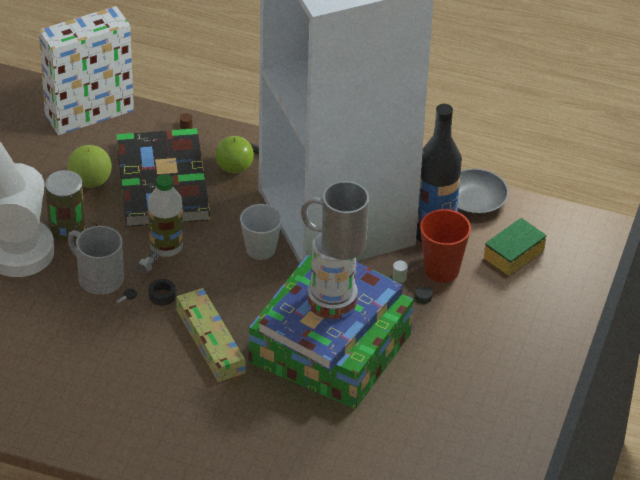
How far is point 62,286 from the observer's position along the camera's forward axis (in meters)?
4.270

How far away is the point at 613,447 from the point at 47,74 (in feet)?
4.255

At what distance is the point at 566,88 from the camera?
565.3 cm

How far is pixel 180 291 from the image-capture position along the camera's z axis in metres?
4.269

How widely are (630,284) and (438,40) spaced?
179.6 centimetres

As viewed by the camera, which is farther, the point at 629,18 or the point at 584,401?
the point at 629,18

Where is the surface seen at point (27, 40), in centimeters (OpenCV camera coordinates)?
(-70.0, -47.7, 573.0)

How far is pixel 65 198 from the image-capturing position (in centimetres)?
427.2

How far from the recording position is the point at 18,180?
164.70 inches

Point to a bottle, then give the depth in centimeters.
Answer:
(439,169), 423.3 centimeters

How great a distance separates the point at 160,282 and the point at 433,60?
1638mm

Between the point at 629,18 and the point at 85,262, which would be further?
the point at 629,18

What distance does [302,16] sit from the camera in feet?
13.727

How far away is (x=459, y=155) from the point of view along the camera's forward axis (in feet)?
13.944

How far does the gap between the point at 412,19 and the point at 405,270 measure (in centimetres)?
52.0

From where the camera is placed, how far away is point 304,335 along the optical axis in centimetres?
404.4

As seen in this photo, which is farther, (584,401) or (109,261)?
(109,261)

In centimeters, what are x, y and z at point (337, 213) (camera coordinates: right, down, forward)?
(2.8, -4.3, 389.8)

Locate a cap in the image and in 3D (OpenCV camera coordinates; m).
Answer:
(400,271), at (0.144, 0.056, 4.277)
